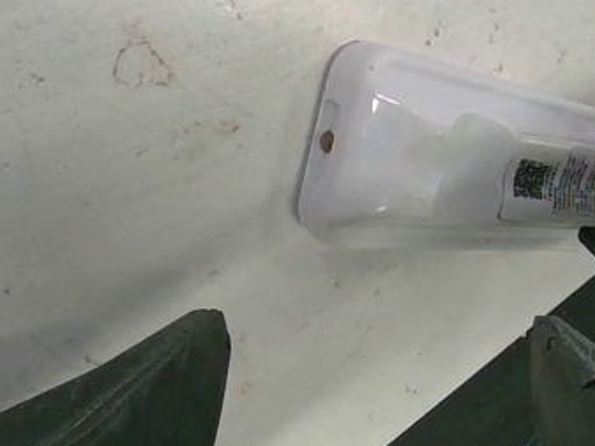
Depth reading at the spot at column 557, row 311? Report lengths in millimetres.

301

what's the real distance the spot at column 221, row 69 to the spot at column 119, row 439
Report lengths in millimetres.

87

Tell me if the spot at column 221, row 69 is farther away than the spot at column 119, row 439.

yes

